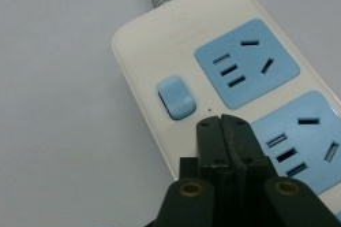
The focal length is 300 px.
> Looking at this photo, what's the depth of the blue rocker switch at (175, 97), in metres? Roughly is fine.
0.12 m
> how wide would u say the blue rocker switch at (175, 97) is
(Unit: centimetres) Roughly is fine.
1 cm
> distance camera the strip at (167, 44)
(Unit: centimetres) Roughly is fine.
14 cm
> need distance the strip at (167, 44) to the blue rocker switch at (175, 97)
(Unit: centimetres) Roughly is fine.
3 cm
